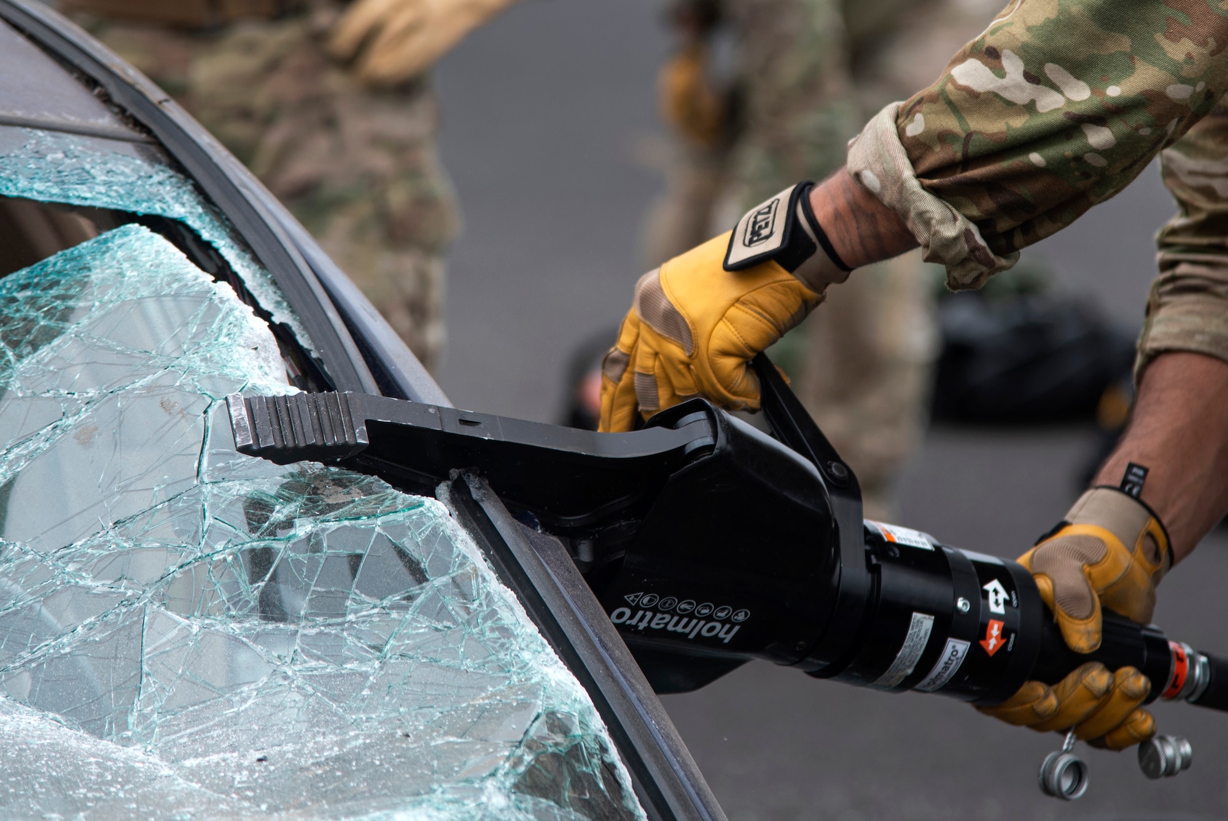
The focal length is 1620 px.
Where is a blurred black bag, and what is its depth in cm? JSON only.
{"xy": [1024, 359], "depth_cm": 286.6}
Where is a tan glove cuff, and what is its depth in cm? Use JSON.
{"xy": [787, 239], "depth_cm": 110.2}
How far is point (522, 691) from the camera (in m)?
0.830
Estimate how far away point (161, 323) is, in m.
0.975
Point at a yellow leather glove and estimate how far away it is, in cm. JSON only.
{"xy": [1077, 596], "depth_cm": 109.4}
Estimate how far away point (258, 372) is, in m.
0.943
